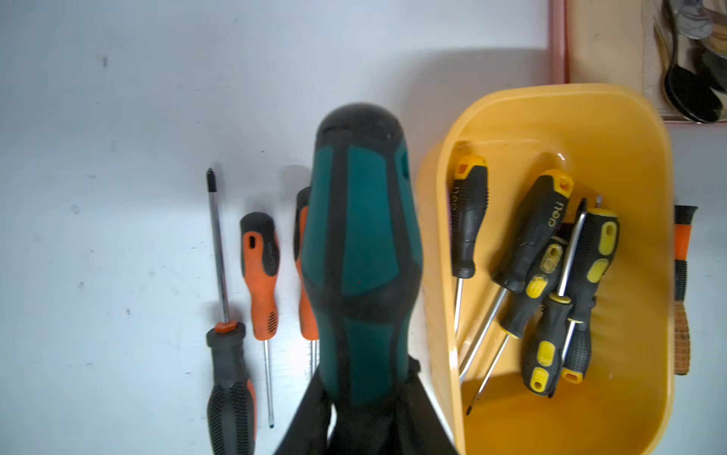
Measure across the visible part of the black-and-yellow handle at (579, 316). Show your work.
Physical span: about 14.0 cm
Edges: (565, 379), (605, 209)
Apparent span = sqrt((605 - 565)^2 + (379 - 209)^2) = 175 px
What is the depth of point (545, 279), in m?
0.199
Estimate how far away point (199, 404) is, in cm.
18.8
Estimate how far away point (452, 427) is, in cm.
15.4
